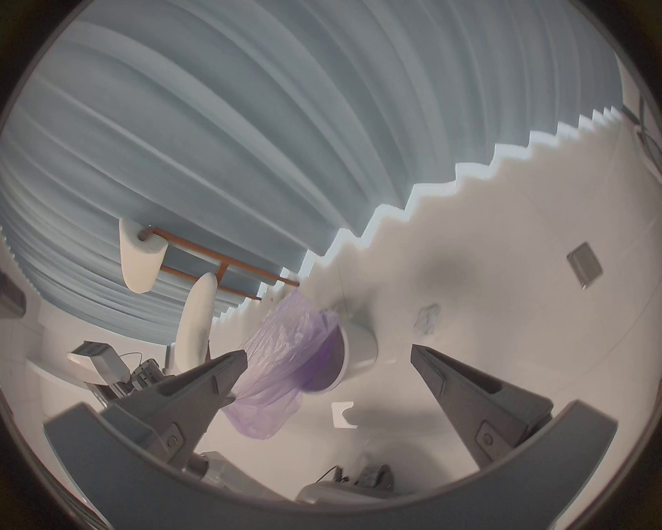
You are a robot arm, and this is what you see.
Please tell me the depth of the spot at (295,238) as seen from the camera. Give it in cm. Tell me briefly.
The spot at (295,238) appears at a camera distance of 70.0 centimeters.
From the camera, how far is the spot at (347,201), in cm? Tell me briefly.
From the viewpoint of this photo, the spot at (347,201) is 62.9 centimeters away.
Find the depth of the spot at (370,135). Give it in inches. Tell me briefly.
Relative to the camera, the spot at (370,135) sits at a depth of 16.2 inches.
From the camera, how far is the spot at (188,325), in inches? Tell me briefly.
Seen from the camera, the spot at (188,325) lies at a depth of 19.3 inches.
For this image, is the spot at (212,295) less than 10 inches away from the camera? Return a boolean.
false
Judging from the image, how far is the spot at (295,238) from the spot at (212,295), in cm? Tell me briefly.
The straight-line distance between the spot at (295,238) and the spot at (212,295) is 37.1 centimeters.
